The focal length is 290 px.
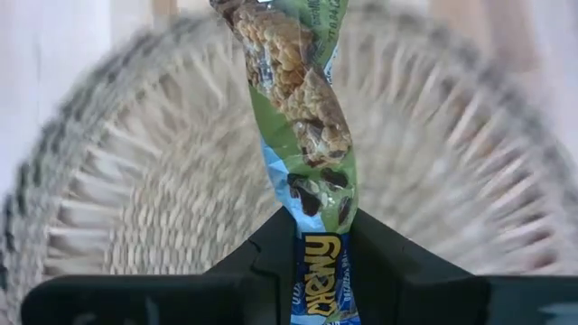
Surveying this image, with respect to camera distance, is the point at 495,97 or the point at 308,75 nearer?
the point at 308,75

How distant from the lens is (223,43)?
177 millimetres

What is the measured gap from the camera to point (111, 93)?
168mm

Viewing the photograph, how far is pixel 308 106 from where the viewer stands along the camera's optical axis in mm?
84

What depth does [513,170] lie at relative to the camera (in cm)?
18.7

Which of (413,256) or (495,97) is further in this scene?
(495,97)

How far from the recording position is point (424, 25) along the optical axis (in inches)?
7.45

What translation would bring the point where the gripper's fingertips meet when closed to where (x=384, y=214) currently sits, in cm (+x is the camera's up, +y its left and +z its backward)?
(-1.2, -4.6, -6.9)

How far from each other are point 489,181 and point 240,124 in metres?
0.159

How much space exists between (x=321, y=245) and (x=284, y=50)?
0.189 ft

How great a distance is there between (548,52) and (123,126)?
0.917 feet

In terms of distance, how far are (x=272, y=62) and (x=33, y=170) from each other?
16.1 cm

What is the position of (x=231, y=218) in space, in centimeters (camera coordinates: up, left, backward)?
(-3.2, 3.4, -16.9)

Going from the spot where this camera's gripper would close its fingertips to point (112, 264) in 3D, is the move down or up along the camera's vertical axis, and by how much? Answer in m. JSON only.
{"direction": "down", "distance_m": 0.037}

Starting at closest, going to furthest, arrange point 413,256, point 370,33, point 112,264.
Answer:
1. point 413,256
2. point 112,264
3. point 370,33

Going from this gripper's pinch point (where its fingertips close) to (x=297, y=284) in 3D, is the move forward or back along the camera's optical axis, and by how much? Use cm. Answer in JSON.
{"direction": "back", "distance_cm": 2.1}

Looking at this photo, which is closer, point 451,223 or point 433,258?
point 433,258

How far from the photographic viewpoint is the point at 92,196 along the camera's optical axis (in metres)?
0.162

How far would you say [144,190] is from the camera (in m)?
0.165

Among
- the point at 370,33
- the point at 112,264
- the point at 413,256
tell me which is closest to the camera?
the point at 413,256

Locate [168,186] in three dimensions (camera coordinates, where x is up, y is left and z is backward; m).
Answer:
(-0.013, 0.070, -0.167)

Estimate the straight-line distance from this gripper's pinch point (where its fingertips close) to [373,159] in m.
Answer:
0.083

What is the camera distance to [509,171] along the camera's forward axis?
18.6 centimetres

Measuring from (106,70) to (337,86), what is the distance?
0.451 feet

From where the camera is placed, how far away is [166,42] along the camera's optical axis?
176 millimetres

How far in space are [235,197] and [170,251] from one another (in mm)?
47

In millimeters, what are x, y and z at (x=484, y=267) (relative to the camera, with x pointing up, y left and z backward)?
(-64, -120, -180)
